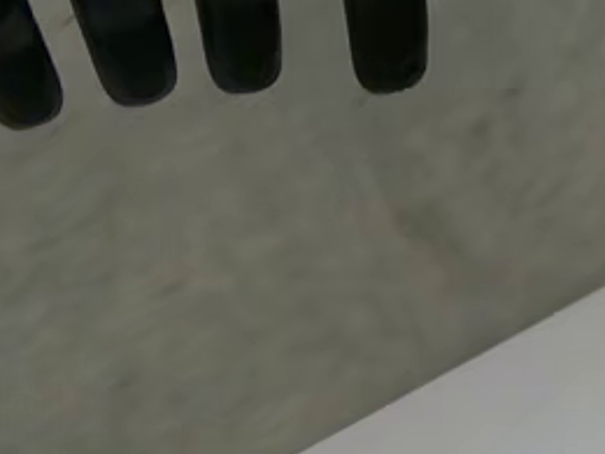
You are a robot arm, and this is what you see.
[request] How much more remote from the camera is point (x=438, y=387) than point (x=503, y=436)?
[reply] 12.9 centimeters.
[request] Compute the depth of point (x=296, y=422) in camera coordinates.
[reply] Estimated at 63.7 centimeters.
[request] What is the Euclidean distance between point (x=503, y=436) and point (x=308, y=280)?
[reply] My estimate is 19.1 centimeters.
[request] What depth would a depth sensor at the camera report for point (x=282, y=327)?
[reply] 63.6 centimeters, roughly.
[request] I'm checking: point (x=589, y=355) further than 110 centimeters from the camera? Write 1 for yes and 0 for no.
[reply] 0
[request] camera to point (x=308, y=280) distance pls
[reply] Maybe 64.1 centimeters.
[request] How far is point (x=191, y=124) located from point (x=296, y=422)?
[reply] roughly 21.4 centimeters
